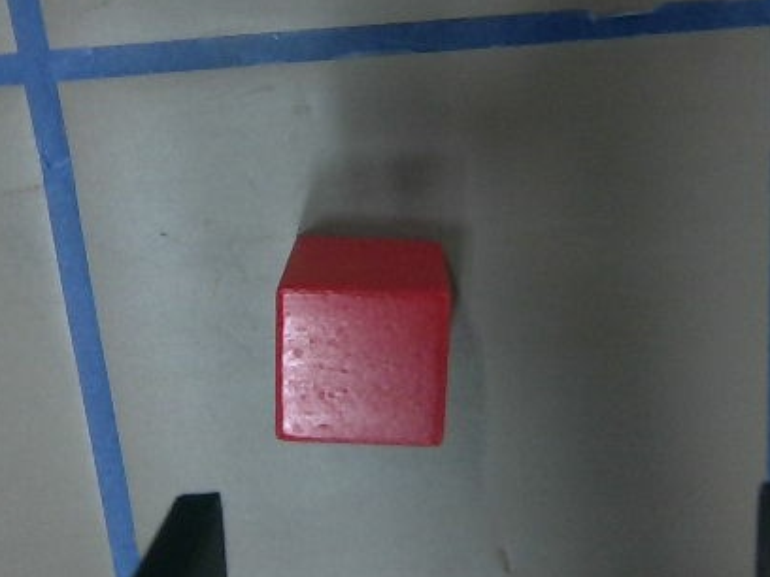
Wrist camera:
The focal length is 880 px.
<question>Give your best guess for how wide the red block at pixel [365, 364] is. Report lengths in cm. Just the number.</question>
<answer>4.8</answer>
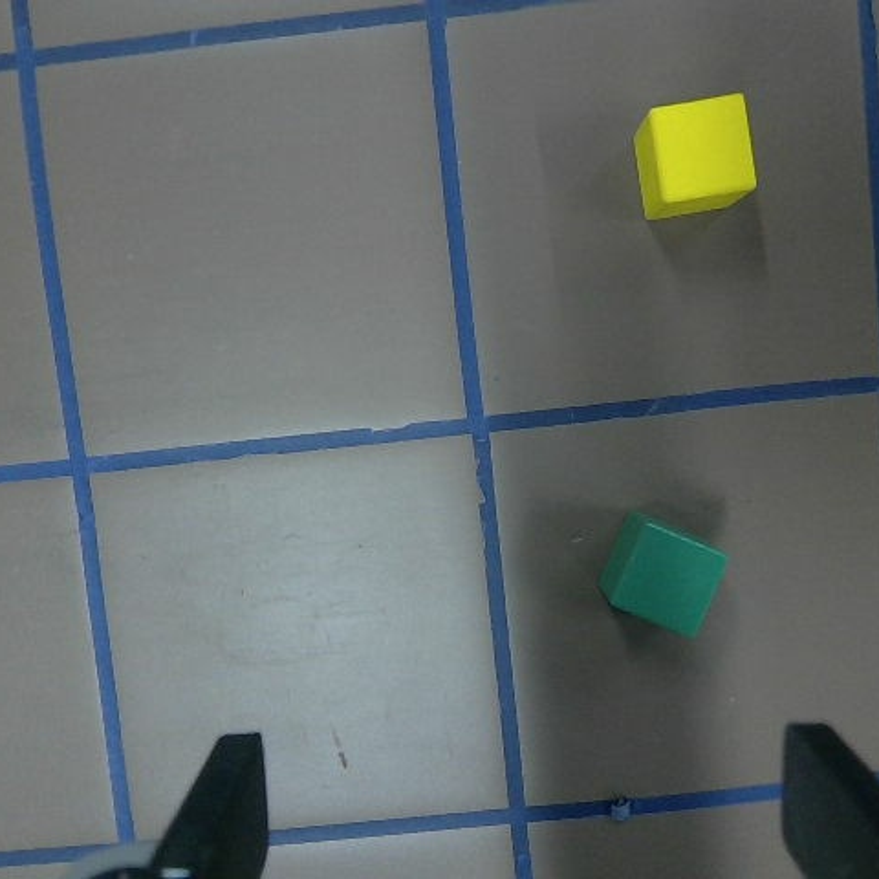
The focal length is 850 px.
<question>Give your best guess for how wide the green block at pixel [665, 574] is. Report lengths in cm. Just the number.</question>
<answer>6.3</answer>
